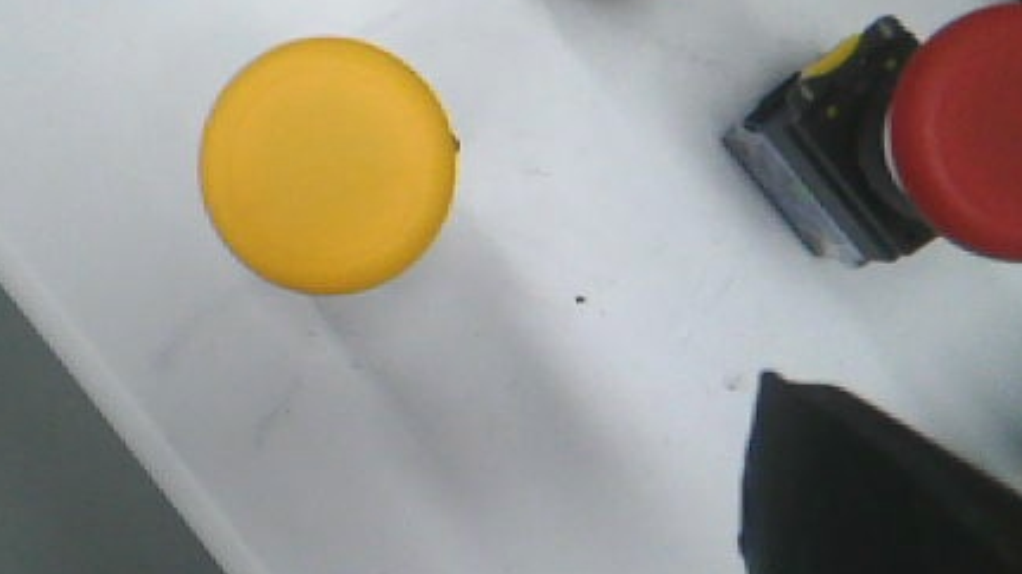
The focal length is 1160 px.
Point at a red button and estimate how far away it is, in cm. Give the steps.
Pixel: (1006, 134)
Opposite edges: (1006, 5), (1006, 257)
Span in pixels = 257 - 5 = 252 px
Real span ~ 3.7 cm
Distance from the camera = focal length * real span / span in pixels = 1160 * 3.7 / 252 = 17.0 cm
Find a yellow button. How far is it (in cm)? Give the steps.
Pixel: (330, 145)
Opposite edges: (200, 166), (454, 166)
Span in pixels = 454 - 200 = 254 px
Real span ~ 3.7 cm
Distance from the camera = focal length * real span / span in pixels = 1160 * 3.7 / 254 = 16.9 cm
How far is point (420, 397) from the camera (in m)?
0.24
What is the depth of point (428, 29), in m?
0.24
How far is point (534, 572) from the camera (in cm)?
24.0
